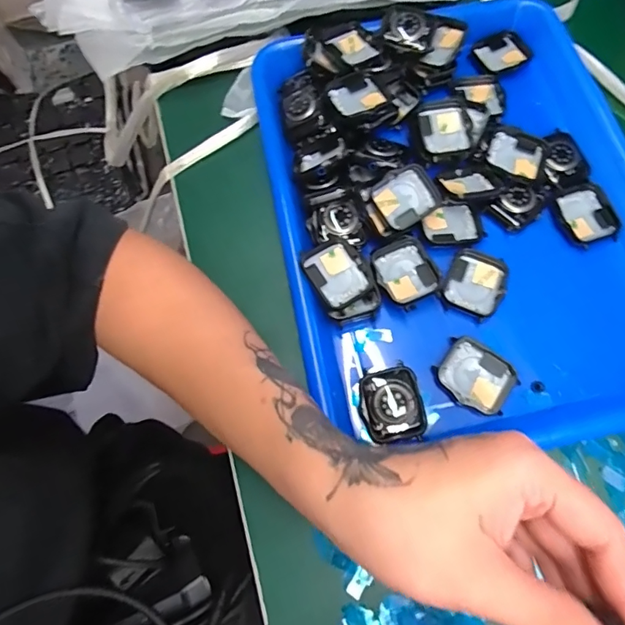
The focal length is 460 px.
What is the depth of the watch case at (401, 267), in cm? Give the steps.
Endpoints: (388, 244), (420, 300)
True size ≈ 4.4 cm
Size in pixels = √((420 − 388)² + (300 − 244)²) = 64 px
Depth = focal length × true size / size in pixels = 460 × 4.4 / 64 = 31.6 cm
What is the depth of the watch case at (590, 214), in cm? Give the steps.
Endpoints: (557, 224), (611, 205)
True size ≈ 4.1 cm
Size in pixels = √((611 − 557)² + (224 − 205)²) = 57 px
Depth = focal length × true size / size in pixels = 460 × 4.1 / 57 = 33.1 cm
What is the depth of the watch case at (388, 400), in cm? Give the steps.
Endpoints: (382, 370), (398, 442)
True size ≈ 4.6 cm
Size in pixels = √((398 − 382)² + (442 − 370)²) = 74 px
Depth = focal length × true size / size in pixels = 460 × 4.6 / 74 = 28.6 cm
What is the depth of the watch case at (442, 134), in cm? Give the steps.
Endpoints: (445, 99), (445, 161)
True size ≈ 4.7 cm
Size in pixels = 161 − 99 = 62 px
Depth = focal length × true size / size in pixels = 460 × 4.7 / 62 = 34.9 cm
